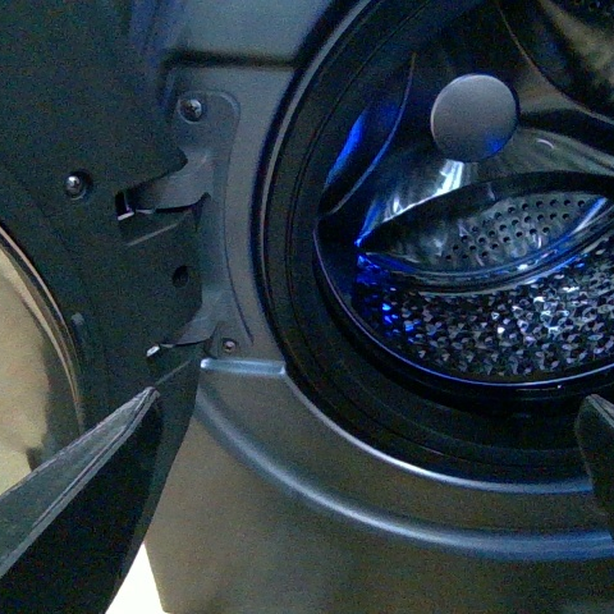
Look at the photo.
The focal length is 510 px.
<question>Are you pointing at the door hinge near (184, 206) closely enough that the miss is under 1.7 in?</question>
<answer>No.</answer>
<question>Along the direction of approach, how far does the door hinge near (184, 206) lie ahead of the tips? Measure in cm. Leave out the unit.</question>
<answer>15</answer>
